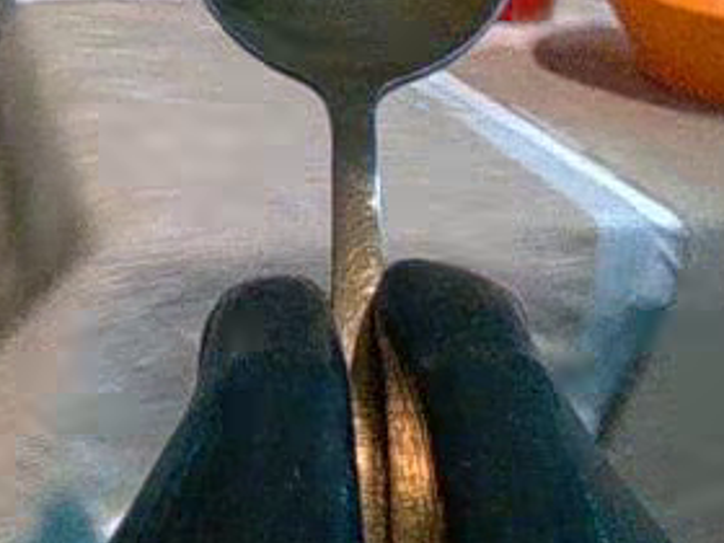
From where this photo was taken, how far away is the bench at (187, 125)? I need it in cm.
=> 43.2 centimetres
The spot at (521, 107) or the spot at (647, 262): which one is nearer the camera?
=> The spot at (647, 262)
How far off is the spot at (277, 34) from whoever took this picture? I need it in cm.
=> 11.9 centimetres
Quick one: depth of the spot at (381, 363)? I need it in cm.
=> 9.0 centimetres
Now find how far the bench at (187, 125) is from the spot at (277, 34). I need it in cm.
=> 32.2 centimetres
